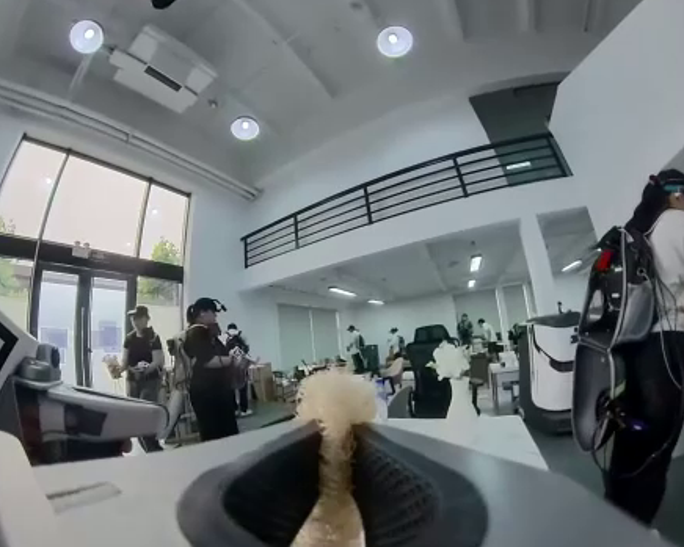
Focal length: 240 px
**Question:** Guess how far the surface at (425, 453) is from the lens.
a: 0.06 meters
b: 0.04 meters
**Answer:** a

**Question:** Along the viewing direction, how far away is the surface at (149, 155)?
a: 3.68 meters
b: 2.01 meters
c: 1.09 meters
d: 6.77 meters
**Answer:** a

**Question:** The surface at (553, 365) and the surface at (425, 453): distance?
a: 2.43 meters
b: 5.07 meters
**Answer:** a

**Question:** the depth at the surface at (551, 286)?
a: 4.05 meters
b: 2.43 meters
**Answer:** b

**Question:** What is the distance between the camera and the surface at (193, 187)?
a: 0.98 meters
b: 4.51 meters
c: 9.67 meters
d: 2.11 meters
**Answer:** b

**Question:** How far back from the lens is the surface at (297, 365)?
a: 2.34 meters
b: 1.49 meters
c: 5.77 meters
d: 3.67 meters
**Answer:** c

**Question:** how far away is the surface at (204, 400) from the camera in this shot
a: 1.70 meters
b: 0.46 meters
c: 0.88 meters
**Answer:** a

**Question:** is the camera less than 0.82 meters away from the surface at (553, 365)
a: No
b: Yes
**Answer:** a

